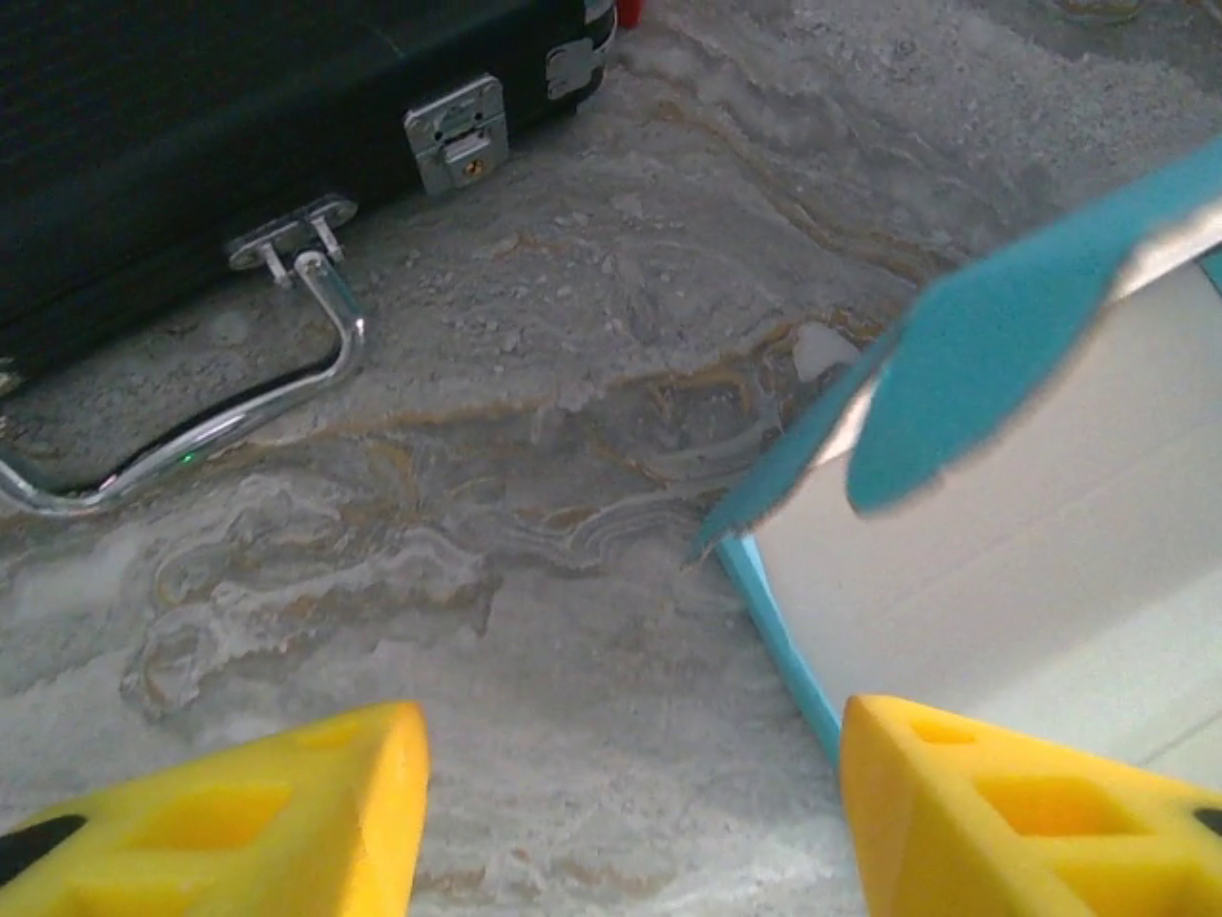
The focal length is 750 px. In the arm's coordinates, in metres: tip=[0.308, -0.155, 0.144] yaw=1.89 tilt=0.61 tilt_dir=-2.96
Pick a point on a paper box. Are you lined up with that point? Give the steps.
Paper box: pixel (1032, 478)
Going straight down, the gripper lands at: (589, 646)
Offset right in the image ≈ 0.141 m
Offset up in the image ≈ 0.050 m
Image right, in the arm's axes = (cos(yaw), sin(yaw)) = (cos(1.89), sin(1.89)) = (-0.314, 0.949)
Image up, in the arm's axes = (-sin(yaw), cos(yaw)) = (-0.949, -0.314)
Move = offset right × image right + offset up × image up = 0.141 × (-0.314, 0.949) + 0.050 × (-0.949, -0.314) = (-0.092, 0.118) m
Goal = tip + move = (0.308, -0.155) + (-0.092, 0.118) = (0.216, -0.037) m
Distance to move = √((-0.092)² + 0.118²) = 0.150 m
Lined up (within 0.02 m)? 0.150 ≥ 0.02, so no
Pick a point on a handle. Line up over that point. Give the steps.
Handle: pixel (230, 411)
Going straight down, the gripper lands at: (589, 646)
Offset right in the image ≈ -0.100 m
Offset up in the image ≈ 0.066 m
Image right, in the arm's axes = (cos(yaw), sin(yaw)) = (cos(1.89), sin(1.89)) = (-0.314, 0.949)
Image up, in the arm's axes = (-sin(yaw), cos(yaw)) = (-0.949, -0.314)
Move = offset right × image right + offset up × image up = -0.100 × (-0.314, 0.949) + 0.066 × (-0.949, -0.314) = (-0.031, -0.116) m
Goal = tip + move = (0.308, -0.155) + (-0.031, -0.116) = (0.277, -0.271) m
Distance to move = √((-0.031)² + (-0.116)²) = 0.120 m
Lined up before the move (within 0.02 m)? 0.120 ≥ 0.02, so no
